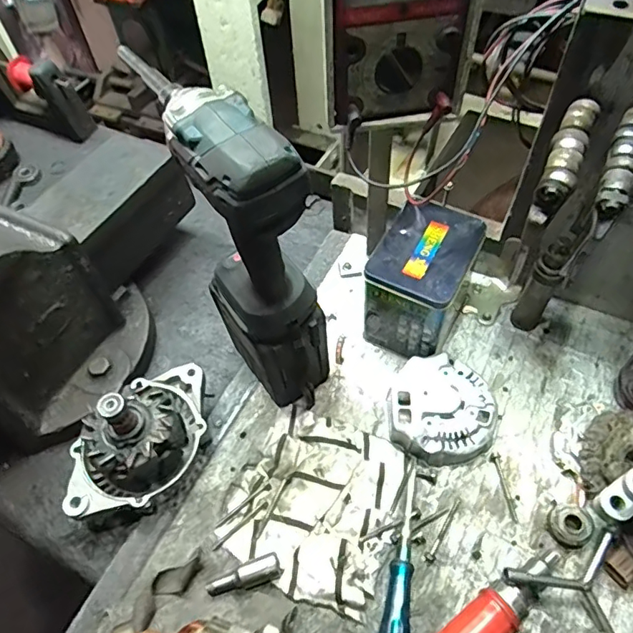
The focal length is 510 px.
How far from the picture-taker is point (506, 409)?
56.1cm

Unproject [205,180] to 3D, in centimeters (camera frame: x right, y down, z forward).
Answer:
(-6.9, -8.5, 32.0)

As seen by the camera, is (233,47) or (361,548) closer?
(361,548)

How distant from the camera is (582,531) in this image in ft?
1.538

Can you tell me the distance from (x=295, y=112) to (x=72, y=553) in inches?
42.50

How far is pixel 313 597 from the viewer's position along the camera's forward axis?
1.519 ft

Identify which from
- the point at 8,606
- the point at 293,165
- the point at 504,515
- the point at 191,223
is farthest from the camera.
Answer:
the point at 8,606

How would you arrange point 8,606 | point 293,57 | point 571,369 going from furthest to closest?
point 8,606 > point 293,57 > point 571,369

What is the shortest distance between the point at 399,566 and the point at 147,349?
0.391 meters

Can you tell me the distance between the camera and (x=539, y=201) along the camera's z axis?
396 millimetres

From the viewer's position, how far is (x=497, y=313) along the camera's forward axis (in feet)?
2.077

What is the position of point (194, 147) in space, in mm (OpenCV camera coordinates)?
(-79, -109, 332)

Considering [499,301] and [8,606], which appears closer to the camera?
[499,301]

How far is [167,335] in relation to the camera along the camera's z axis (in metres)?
0.680

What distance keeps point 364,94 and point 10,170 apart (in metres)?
0.696

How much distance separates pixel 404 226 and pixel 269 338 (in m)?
0.196

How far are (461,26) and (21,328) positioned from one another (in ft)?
1.581

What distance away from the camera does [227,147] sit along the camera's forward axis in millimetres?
312

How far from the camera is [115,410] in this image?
461mm

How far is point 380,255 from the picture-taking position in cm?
52.0

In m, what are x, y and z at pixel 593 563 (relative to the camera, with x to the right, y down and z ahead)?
(0.246, 0.220, 0.456)

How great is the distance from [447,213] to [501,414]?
0.227 metres

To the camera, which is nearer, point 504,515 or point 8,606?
point 504,515
